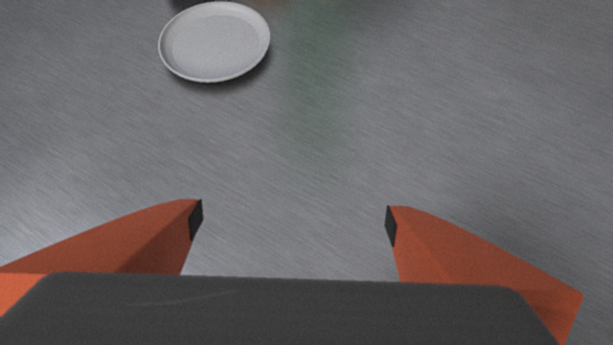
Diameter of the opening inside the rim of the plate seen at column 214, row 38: 13 centimeters
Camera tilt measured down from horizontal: 62°
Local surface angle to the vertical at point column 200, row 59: 90°
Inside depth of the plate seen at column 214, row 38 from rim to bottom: 1 centimeter
